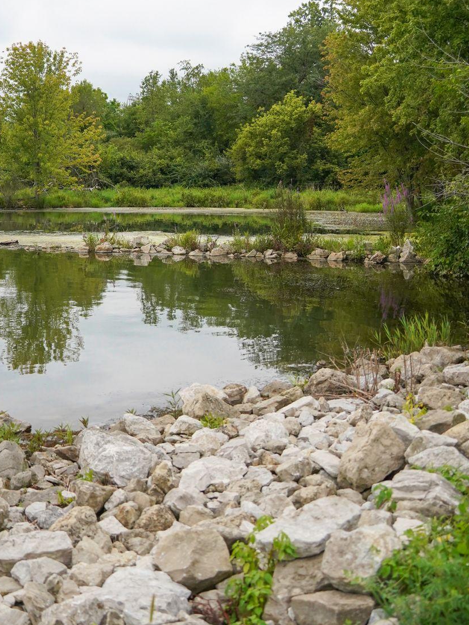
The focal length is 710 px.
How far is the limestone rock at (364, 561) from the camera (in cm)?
287.3
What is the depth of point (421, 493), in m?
3.344
